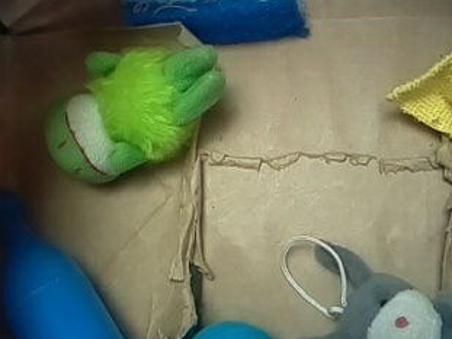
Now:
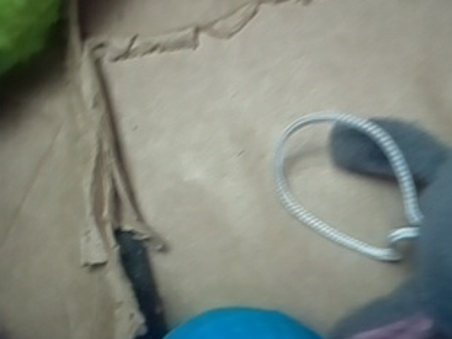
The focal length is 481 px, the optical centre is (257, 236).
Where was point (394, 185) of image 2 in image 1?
[340, 282]
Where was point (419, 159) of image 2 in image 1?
[356, 274]
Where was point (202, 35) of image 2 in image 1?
[264, 165]
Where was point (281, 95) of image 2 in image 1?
[298, 211]
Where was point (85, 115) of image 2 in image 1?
[188, 195]
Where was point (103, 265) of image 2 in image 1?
[180, 282]
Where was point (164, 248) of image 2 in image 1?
[212, 278]
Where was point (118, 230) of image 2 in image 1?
[191, 264]
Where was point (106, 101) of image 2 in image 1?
[201, 188]
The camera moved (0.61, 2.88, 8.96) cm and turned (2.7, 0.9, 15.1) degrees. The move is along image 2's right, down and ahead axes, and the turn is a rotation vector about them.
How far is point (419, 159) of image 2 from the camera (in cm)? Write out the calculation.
In image 1: (356, 274)
Lens distortion: small
Without the rotation = (356, 274) rotated by (-2.7, -0.9, -15.1) degrees = (358, 270)
Parallax in y = 270 − 159 = 111 px
Pixels from centre = 270 − 236 = 34 px
Depth = (focal length × move down − pixels from centre × move ahead) / parallax = (481 × 2.88 − 34 × 8.96) / 111 = (1385.28 − 304.64) / 111 = 1080.64 / 111 = 9.7 cm
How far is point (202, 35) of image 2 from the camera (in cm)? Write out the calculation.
In image 1: (264, 165)
Lens distortion: small
Without the rotation = (264, 165) rotated by (-2.7, -0.9, -15.1) degrees = (241, 189)
Parallax in y = 189 − 35 = 154 px
Pixels from centre = 189 − 236 = -47 px
Depth = (focal length × move down − pixels from centre × move ahead) / parallax = (481 × 2.88 − (-47) × 8.96) / 154 = (1385.28 − (-421.12)) / 154 = 1806.4 / 154 = 11.7 cm
